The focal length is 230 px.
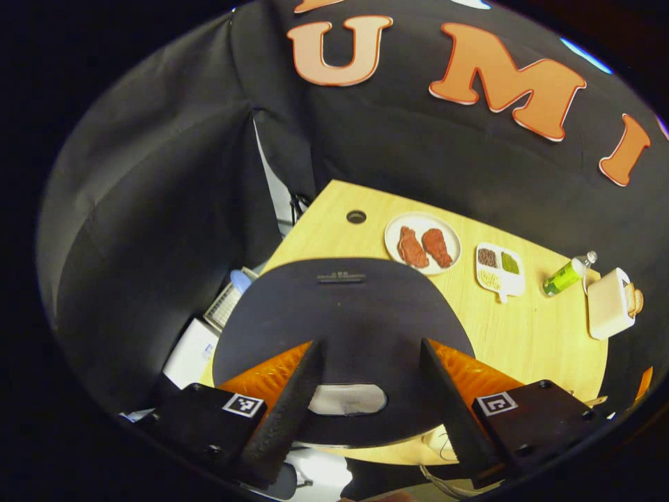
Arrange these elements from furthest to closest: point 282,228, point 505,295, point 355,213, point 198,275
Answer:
point 282,228
point 198,275
point 355,213
point 505,295

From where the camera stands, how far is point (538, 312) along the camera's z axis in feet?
1.287

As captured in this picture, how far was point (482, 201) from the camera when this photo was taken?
1.782ft

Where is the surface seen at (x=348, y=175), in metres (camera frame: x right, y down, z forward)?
(0.042, -0.306, 0.752)

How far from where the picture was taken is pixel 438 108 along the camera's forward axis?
387mm

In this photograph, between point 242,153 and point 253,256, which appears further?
point 253,256

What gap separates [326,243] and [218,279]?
28.26 inches

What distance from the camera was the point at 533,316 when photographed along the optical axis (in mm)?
389

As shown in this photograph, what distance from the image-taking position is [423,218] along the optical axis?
0.605m

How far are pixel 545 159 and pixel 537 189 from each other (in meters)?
0.105

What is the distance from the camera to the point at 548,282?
39.3 centimetres

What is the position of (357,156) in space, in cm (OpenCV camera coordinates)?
(6.4, -34.7, 65.9)

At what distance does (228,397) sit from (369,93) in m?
0.673

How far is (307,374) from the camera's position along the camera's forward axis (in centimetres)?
12.0

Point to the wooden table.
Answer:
(534, 335)

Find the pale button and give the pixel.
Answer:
[348, 399]

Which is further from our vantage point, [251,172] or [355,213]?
[251,172]

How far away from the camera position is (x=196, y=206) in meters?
0.678

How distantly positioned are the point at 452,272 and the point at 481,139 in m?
0.406
